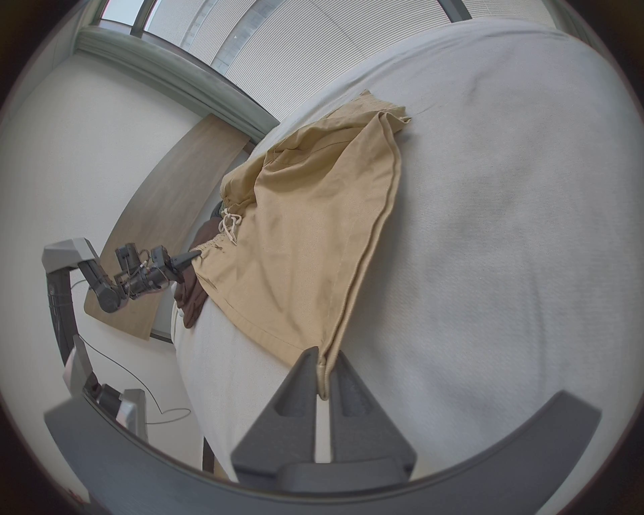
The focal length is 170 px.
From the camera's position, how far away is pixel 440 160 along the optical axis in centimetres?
10.4

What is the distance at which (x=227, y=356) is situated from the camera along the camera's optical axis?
19.4 centimetres

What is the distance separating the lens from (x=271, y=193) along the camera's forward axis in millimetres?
227

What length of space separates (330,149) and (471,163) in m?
0.145

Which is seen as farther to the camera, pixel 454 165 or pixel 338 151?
pixel 338 151

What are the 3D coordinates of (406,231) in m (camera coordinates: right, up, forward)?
(0.055, 0.018, 0.107)

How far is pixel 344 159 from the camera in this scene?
6.12 inches

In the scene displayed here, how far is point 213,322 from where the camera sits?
0.904ft

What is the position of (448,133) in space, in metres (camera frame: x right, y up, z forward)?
(0.107, 0.105, 0.106)

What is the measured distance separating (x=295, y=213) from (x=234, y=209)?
0.219 metres

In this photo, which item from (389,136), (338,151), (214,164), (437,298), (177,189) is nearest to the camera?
(437,298)

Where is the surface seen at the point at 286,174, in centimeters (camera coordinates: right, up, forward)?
(-4.7, 11.1, 21.6)

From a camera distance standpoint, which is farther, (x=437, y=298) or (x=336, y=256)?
(x=336, y=256)

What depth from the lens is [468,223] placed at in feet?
0.261

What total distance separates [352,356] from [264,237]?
153 mm

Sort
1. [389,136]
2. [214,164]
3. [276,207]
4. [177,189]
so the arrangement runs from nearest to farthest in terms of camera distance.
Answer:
[389,136], [276,207], [177,189], [214,164]

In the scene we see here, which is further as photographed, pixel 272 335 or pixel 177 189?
pixel 177 189

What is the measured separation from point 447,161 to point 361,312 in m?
0.125

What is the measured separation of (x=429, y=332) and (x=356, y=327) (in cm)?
4.5

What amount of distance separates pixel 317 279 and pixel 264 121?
140.7cm

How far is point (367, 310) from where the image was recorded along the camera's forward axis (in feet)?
0.341

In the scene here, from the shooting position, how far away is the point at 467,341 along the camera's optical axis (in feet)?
0.199

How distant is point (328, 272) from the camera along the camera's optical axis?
0.429 feet
